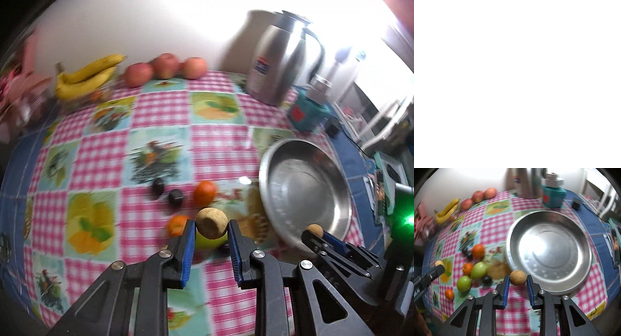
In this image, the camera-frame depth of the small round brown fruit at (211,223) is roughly eleven centimetres.
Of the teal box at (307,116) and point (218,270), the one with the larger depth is the teal box at (307,116).
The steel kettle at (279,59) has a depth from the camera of twenty-five centimetres.
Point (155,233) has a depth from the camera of twenty-one centimetres.
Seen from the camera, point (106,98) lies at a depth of thirty centimetres.
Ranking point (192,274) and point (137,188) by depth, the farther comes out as point (137,188).
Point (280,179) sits twenty-seven centimetres from the camera.
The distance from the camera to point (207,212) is twelve centimetres.
